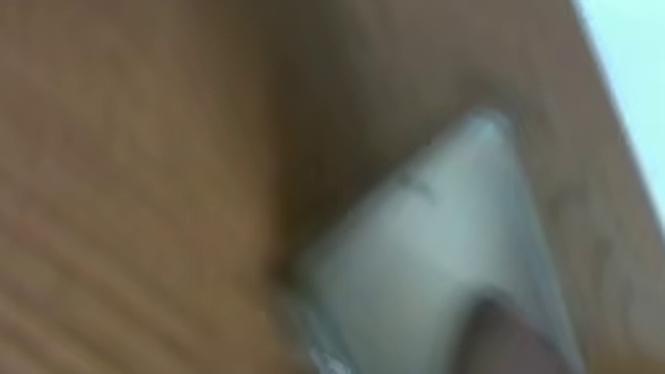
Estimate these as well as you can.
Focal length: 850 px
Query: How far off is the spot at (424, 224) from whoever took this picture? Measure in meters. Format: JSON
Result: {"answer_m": 0.17}
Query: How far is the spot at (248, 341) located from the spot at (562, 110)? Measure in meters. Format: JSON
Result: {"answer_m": 0.27}
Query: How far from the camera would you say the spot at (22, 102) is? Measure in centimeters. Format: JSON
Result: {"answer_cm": 28}
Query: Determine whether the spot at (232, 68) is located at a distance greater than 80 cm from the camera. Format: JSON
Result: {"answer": false}
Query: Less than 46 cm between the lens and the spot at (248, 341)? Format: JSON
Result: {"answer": true}
